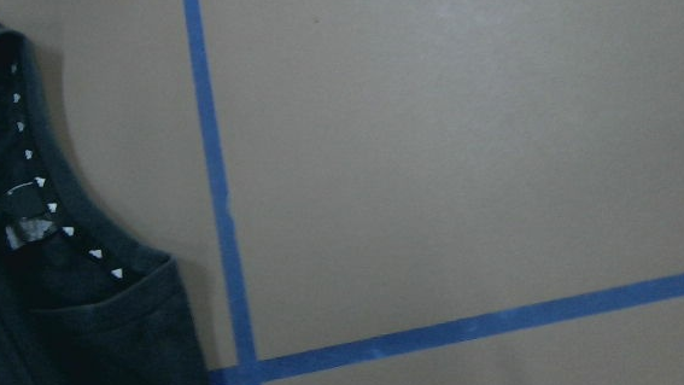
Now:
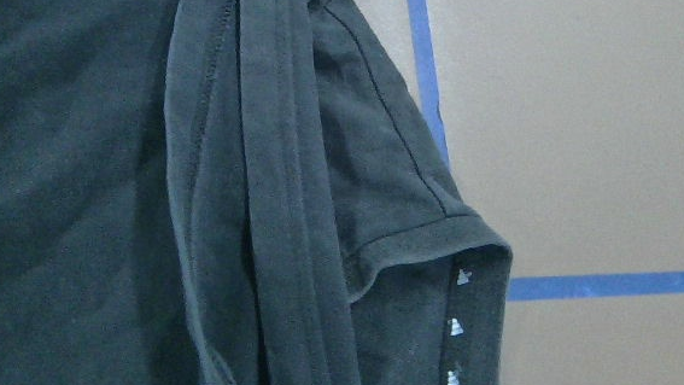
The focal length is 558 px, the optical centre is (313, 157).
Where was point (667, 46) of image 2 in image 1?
[463, 81]
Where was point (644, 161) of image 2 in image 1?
[438, 207]
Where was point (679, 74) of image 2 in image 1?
[477, 106]
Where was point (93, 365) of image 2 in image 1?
out of view
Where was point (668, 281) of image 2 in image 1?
[468, 327]
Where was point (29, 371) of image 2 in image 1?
out of view
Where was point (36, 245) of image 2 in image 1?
out of view
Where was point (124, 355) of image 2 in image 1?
out of view
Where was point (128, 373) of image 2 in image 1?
out of view
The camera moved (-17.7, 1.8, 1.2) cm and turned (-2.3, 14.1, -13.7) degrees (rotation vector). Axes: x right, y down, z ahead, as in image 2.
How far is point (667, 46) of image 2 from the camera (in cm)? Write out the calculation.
Match in image 1: (463, 81)
Lens distortion: small
Corrected for the turn = (463, 81) rotated by (2.3, -14.1, 13.7) degrees = (340, 82)
Shift in x = 340 - 667 = -327 px
Pixels from centre = 340 - 313 = 27 px
Depth = (focal length × move right - pixels from centre × move ahead) / shift = (558 × (-17.7) - 27 × 1.2) / (-327) = (-9876.6 - 32.4) / (-327) = -9909 / (-327) = 30.3 cm
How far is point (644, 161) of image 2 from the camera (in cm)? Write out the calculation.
Match in image 1: (438, 207)
Lens distortion: small
Corrected for the turn = (438, 207) rotated by (2.3, -14.1, 13.7) degrees = (287, 195)
Shift in x = 287 - 644 = -357 px
Pixels from centre = 287 - 313 = -26 px
Depth = (focal length × move right - pixels from centre × move ahead) / shift = (558 × (-17.7) - (-26) × 1.2) / (-357) = (-9876.6 - (-31.2)) / (-357) = -9845.4 / (-357) = 27.6 cm
